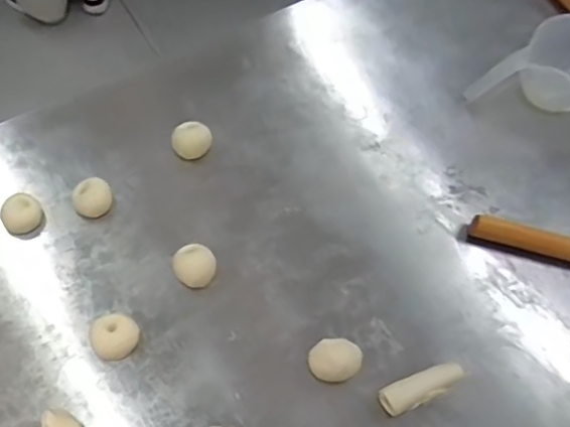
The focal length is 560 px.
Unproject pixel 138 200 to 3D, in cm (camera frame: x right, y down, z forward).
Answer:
(-18.4, -1.4, 67.7)

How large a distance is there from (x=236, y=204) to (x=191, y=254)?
9.4cm

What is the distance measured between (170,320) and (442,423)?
0.312 metres

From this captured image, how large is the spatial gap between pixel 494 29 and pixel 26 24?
1.468 m

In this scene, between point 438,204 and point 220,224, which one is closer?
point 220,224

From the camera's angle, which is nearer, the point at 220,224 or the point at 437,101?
the point at 220,224

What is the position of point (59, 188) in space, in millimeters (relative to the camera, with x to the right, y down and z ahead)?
(-280, -30, 662)

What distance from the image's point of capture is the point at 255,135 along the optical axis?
0.770 meters

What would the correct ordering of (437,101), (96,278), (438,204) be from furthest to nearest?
(437,101) → (438,204) → (96,278)

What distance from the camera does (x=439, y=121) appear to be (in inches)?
32.25

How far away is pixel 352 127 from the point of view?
0.781 m

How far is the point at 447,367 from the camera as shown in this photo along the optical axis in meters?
0.628

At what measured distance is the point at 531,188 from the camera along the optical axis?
2.569 feet

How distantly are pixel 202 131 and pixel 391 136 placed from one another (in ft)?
0.810

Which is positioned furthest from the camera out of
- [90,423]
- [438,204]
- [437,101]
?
[437,101]

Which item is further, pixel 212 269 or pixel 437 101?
pixel 437 101

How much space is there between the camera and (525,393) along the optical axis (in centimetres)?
67.0

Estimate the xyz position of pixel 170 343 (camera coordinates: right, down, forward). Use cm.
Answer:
(-13.0, 14.8, 60.1)

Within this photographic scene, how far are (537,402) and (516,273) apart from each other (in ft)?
0.489

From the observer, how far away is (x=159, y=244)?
65.3cm

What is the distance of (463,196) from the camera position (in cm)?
77.0

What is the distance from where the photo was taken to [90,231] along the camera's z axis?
0.646 m

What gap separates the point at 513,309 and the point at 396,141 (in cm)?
25.3
